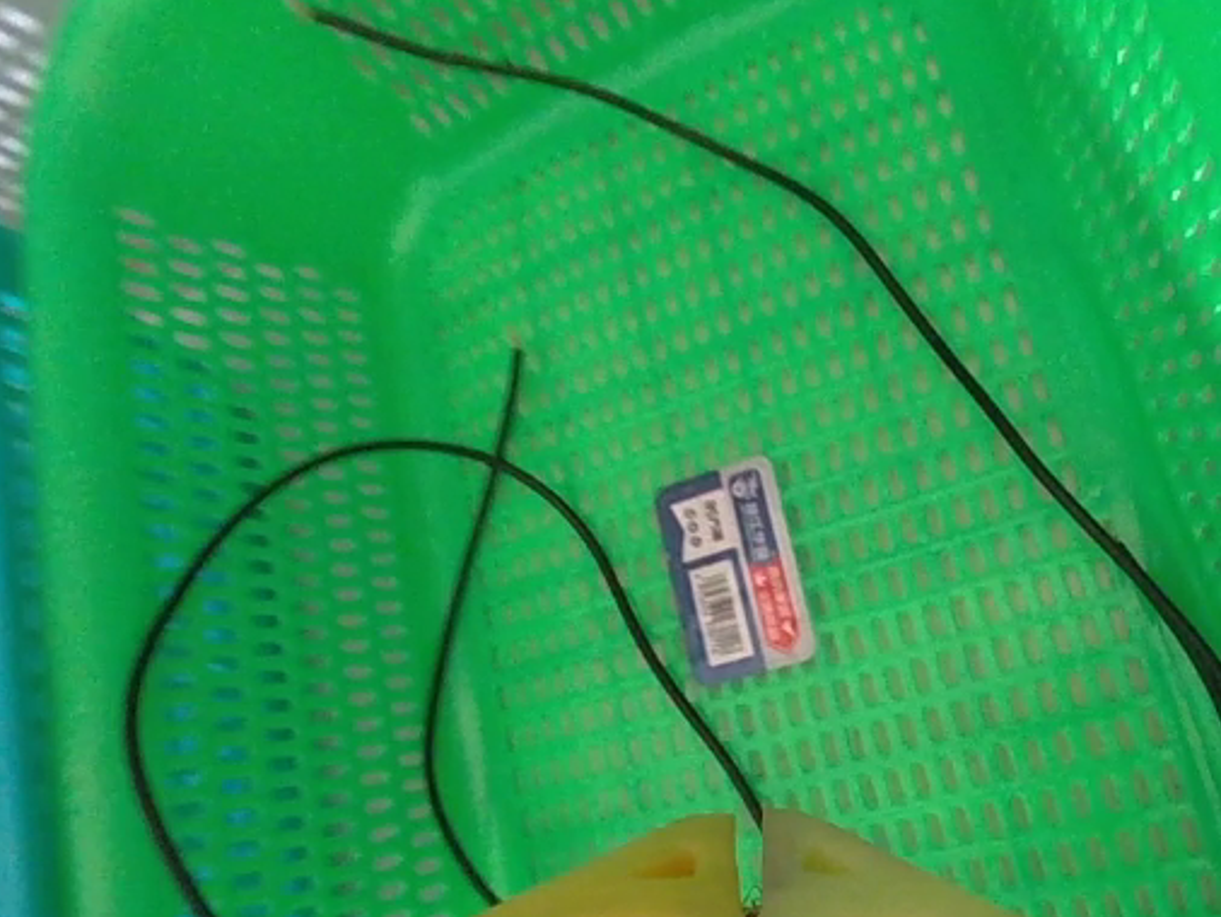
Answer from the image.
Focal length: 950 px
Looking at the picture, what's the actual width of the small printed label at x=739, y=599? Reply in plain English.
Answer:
My estimate is 3.3cm.
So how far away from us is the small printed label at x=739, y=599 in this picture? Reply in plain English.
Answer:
The depth is 24.6cm.
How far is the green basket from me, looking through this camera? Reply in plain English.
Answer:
Somewhere near 17.9cm.
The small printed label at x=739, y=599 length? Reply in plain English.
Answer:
Somewhere around 5.3cm.
